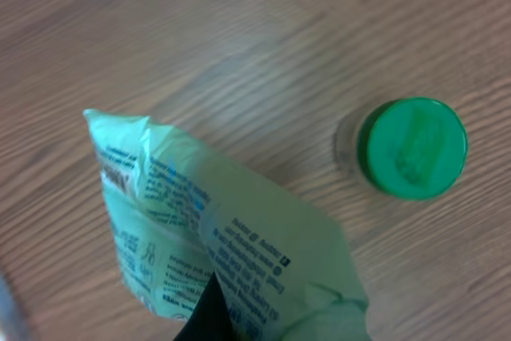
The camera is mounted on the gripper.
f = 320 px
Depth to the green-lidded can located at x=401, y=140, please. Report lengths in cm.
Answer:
About 19.5 centimetres.
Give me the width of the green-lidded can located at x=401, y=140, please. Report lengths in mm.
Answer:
About 61 millimetres across.
